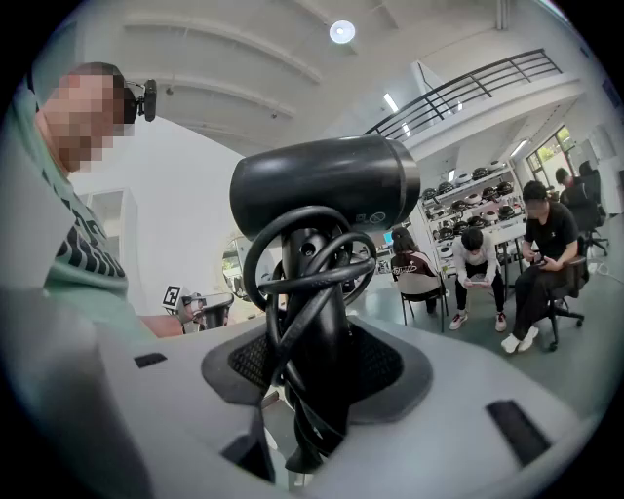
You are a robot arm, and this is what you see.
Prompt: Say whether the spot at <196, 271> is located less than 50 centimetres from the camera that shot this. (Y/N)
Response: N

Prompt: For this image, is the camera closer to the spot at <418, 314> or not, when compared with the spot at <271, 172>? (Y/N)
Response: N

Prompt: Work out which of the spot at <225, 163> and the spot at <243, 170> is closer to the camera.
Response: The spot at <243, 170>

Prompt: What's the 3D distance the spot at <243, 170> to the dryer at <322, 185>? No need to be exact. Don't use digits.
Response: Six centimetres

